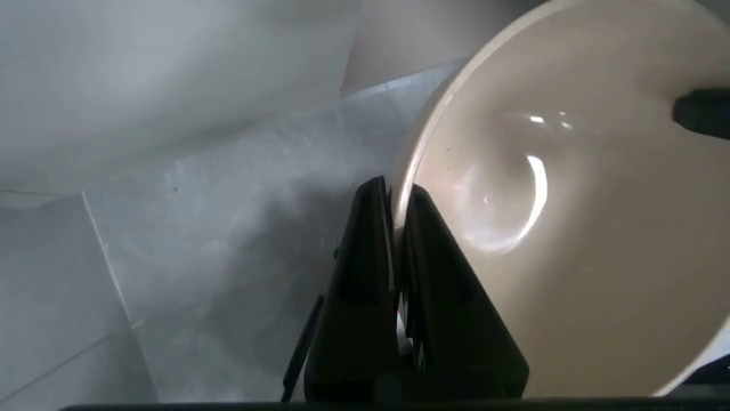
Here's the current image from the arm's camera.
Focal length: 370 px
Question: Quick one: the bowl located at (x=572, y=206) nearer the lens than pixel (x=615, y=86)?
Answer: no

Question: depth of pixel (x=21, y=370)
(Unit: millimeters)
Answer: 389 millimeters

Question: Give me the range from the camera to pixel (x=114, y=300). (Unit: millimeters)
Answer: 598 millimeters

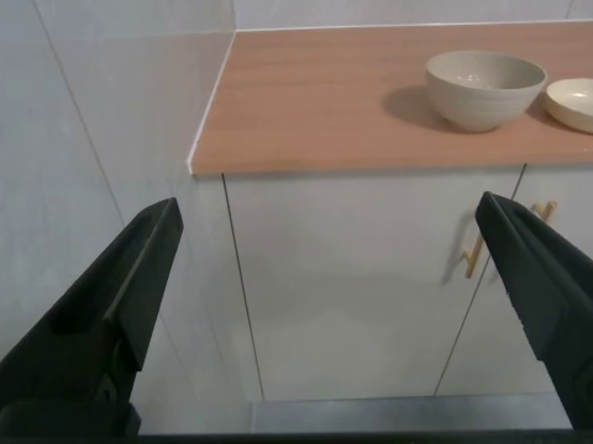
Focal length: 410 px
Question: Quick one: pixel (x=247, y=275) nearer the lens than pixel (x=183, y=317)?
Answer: no

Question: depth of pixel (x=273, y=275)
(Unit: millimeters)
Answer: 643 millimeters

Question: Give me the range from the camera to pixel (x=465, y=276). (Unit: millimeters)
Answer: 665 millimeters

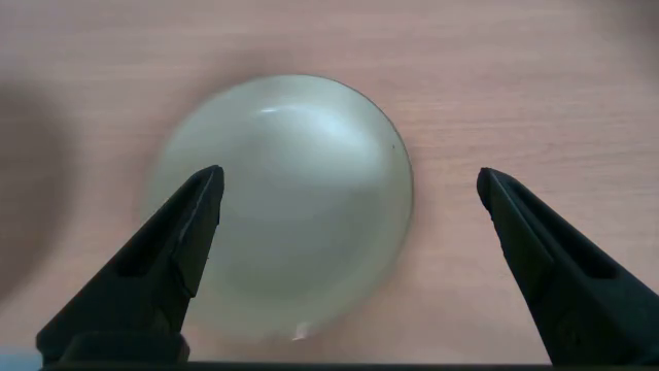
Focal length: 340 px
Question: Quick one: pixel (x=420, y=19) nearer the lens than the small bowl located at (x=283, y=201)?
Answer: no

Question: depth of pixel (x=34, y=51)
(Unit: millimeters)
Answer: 342 millimeters

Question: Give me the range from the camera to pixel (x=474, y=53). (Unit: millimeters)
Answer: 269 millimeters

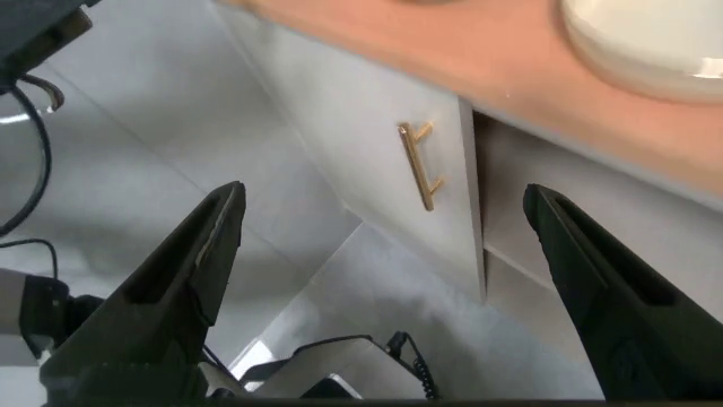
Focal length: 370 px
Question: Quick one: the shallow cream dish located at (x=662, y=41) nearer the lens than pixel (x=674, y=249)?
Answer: yes

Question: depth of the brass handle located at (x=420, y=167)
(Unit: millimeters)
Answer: 366 millimeters

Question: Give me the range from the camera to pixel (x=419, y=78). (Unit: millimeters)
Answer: 282 millimeters

